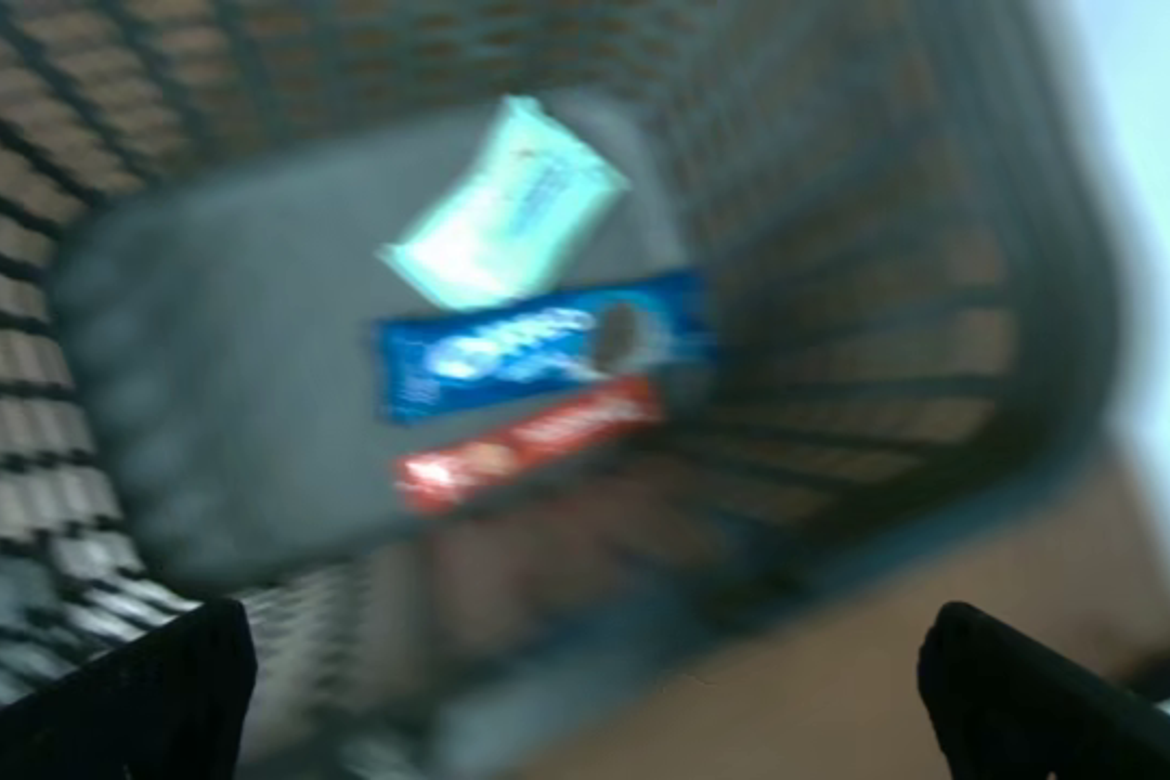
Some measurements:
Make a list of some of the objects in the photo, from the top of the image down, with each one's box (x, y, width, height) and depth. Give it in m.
1. light green packet: [379, 98, 249, 212]; 0.419 m
2. blue snack package: [377, 271, 336, 151]; 0.418 m
3. red candy bar: [396, 377, 267, 137]; 0.408 m

